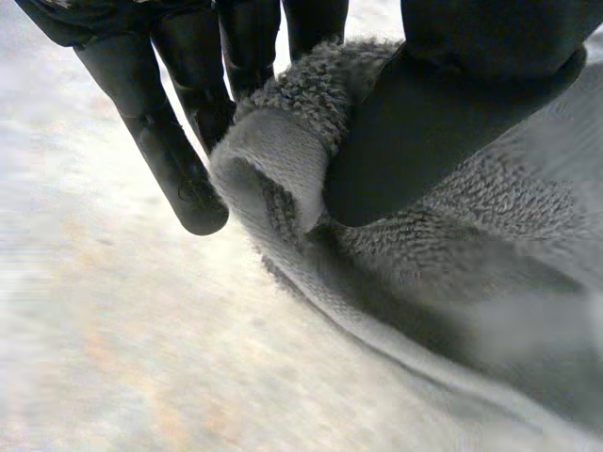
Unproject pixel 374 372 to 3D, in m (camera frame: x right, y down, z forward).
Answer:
(0.103, 0.205, 0.525)

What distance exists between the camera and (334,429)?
49.2cm

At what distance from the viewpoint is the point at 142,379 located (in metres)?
0.51

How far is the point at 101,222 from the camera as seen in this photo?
61.0 cm

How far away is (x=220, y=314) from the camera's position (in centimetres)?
55.4

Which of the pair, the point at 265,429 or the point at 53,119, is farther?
the point at 53,119

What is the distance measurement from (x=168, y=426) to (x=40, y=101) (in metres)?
0.64

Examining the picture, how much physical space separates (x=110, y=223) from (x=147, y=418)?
310 mm

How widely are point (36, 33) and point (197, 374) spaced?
2.573 ft

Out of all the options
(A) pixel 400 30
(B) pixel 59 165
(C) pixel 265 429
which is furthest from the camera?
(A) pixel 400 30

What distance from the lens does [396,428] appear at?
0.49 m

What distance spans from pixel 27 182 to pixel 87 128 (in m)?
0.14

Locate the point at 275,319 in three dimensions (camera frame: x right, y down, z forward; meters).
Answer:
(-0.040, 0.136, 0.554)

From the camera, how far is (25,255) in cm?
58.0

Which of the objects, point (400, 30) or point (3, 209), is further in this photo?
point (400, 30)

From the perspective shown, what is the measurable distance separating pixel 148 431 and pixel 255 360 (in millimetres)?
165

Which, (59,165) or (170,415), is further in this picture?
(59,165)

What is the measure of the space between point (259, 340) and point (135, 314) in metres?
0.19

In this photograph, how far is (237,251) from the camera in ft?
1.97

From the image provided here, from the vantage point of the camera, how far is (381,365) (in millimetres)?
530

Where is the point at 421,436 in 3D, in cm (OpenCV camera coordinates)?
(16.0, 27.8, 49.1)

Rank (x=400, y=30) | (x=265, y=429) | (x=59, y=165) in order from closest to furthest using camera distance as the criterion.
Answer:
1. (x=265, y=429)
2. (x=59, y=165)
3. (x=400, y=30)

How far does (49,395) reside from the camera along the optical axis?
0.50 metres
